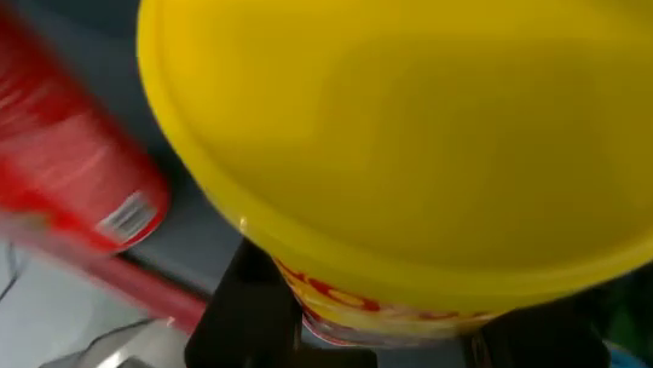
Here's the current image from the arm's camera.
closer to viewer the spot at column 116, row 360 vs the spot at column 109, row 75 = spot at column 109, row 75
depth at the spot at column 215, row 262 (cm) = 25.5
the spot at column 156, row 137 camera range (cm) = 29.6
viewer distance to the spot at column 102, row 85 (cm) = 32.2
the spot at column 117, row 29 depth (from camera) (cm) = 34.3
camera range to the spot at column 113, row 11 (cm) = 35.0
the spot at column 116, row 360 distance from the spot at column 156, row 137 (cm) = 75.5
